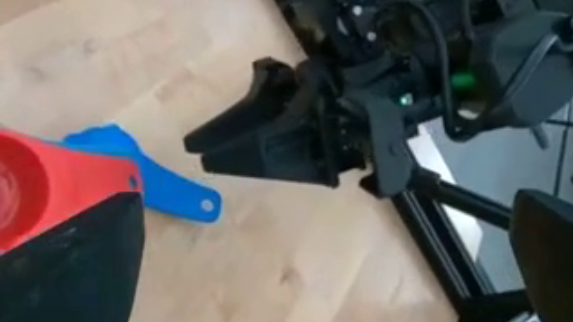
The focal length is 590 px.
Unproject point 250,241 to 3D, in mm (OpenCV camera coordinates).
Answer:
(-32, 70, 525)

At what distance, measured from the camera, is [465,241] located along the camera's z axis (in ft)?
2.752

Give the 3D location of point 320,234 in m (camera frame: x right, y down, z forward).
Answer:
(0.035, 0.074, 0.607)

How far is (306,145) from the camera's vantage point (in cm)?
35.1

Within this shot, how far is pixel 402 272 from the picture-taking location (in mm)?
710

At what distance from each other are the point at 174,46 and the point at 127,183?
0.622 feet

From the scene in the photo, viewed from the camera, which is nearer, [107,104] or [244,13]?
[107,104]

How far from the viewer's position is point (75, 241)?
82 mm

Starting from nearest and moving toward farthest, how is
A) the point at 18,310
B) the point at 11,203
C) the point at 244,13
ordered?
1. the point at 18,310
2. the point at 11,203
3. the point at 244,13

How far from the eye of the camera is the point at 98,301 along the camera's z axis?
8.6cm

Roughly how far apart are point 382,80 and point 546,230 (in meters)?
0.268

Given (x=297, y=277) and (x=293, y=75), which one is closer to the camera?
(x=293, y=75)

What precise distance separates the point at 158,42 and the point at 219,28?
0.284ft

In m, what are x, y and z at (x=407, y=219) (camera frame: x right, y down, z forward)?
(0.151, 0.072, 0.741)

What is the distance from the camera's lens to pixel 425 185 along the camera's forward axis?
70.5 cm

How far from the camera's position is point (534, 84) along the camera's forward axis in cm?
32.7

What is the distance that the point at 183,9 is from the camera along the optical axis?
0.537 metres

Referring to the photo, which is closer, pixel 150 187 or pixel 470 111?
pixel 470 111

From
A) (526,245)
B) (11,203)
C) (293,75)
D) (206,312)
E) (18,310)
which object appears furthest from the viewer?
(206,312)

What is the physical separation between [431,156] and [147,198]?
507 millimetres

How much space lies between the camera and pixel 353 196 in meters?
0.671

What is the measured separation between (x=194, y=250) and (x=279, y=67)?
0.535 ft

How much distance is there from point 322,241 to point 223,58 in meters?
0.210
